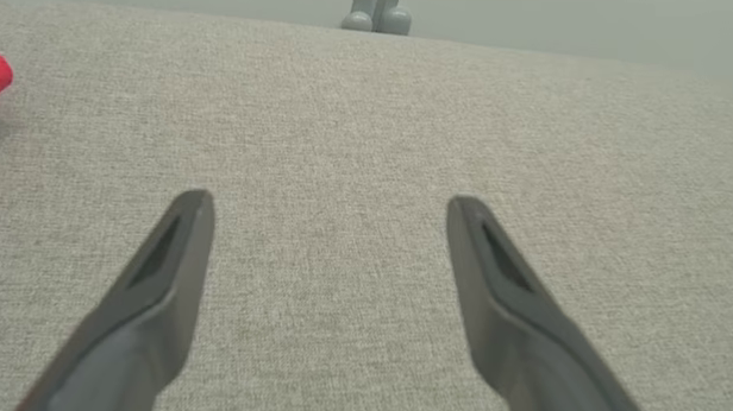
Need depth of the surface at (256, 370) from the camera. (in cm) About 18.4 centimeters.
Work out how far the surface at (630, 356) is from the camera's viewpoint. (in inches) About 8.9 inches.
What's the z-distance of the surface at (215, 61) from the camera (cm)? About 31.3 centimeters.
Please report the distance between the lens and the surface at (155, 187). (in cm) About 22.7 centimeters.
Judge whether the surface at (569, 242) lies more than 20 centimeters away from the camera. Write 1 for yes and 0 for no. 1
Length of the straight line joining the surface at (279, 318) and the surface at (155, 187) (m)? About 0.077 meters.
